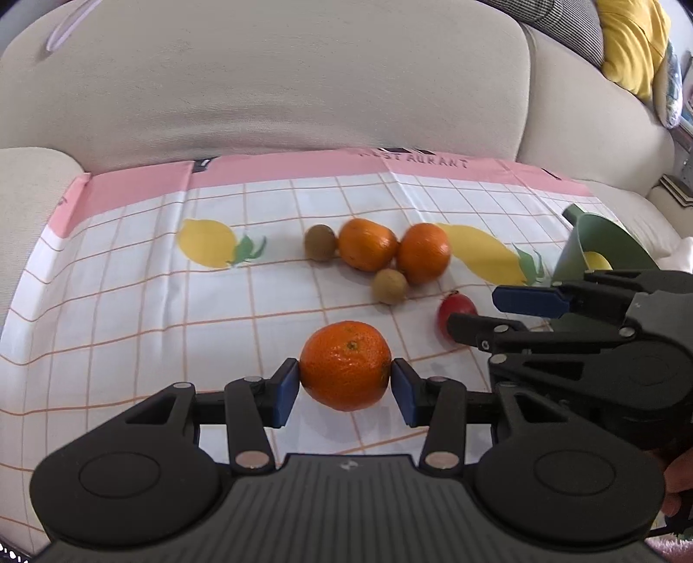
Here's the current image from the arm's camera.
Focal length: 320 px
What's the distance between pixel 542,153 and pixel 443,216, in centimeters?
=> 41.5 centimeters.
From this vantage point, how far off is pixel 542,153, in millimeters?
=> 532 millimeters.
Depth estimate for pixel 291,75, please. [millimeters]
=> 358 millimeters.
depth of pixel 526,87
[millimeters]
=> 448 millimeters.
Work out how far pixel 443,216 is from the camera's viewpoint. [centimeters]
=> 32.4 centimeters.
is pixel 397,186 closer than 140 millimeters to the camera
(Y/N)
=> N.
